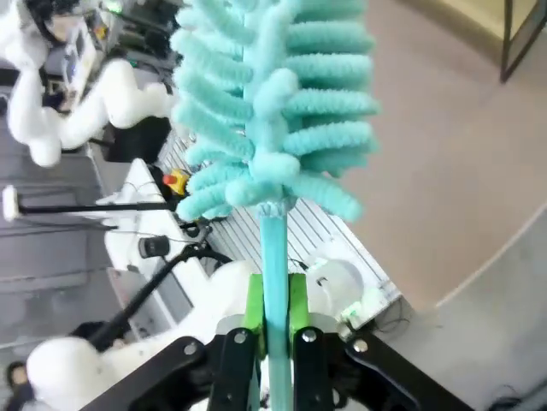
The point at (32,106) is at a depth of sixty-nine centimetres.
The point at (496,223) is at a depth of forty-five centimetres.
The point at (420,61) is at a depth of fifty-two centimetres.
